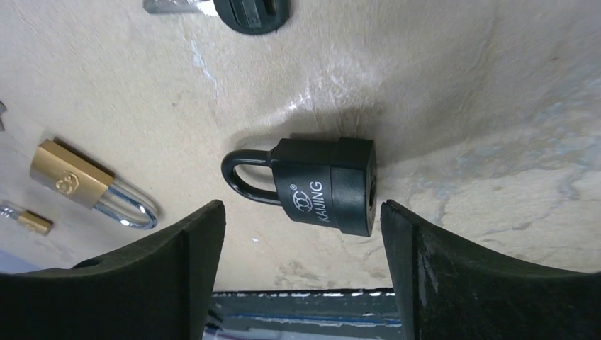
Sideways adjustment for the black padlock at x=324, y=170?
Approximately 1.0 centimeters to the right.
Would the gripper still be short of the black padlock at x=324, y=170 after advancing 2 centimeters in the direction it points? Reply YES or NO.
NO
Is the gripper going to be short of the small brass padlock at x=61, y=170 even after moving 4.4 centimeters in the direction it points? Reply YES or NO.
YES
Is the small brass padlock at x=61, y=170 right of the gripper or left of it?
Left, as far as I can tell.
